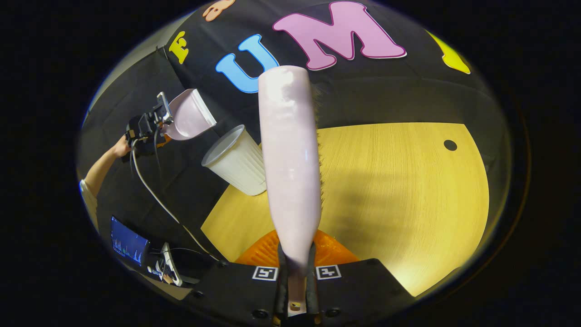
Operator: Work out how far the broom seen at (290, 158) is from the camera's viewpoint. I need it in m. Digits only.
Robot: 0.083
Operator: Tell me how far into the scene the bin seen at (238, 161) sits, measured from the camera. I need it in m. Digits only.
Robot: 0.406
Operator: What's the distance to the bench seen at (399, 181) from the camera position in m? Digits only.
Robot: 0.298
